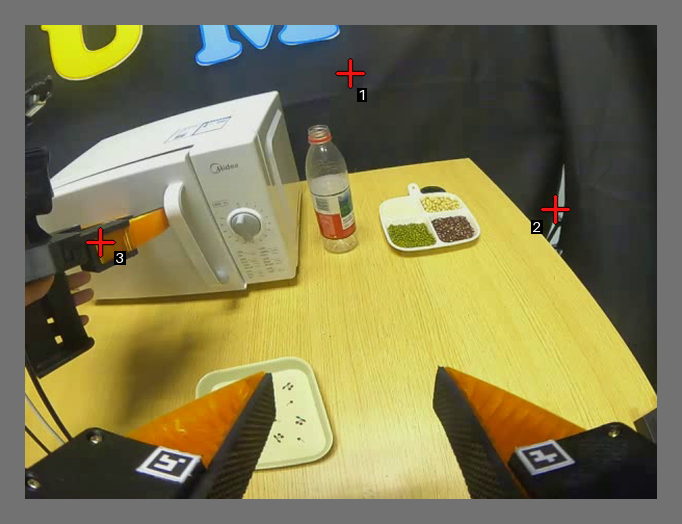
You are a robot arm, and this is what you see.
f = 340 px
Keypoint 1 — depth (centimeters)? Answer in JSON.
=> {"value_cm": 59.8}
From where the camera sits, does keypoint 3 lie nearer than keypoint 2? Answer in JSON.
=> {"value": true}
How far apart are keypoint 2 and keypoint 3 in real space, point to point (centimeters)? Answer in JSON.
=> {"value_cm": 99.4}
